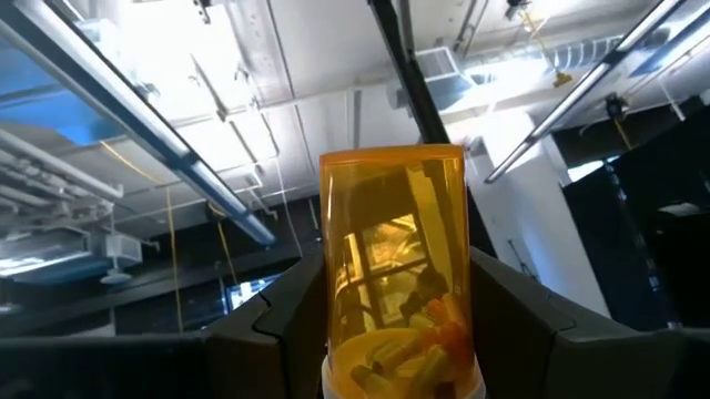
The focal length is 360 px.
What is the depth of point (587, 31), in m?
3.145
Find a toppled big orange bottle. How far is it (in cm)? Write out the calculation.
Position in the image: (393, 188)
Edges: (327, 273), (468, 271)
Apparent size = √((468 − 327)² + (273 − 271)²) = 141 px
True size ≈ 3.5 cm
Depth = focal length × true size ÷ apparent size = 360 × 3.5 ÷ 141 = 8.9 cm
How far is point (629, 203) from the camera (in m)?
2.772
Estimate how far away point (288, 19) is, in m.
2.379
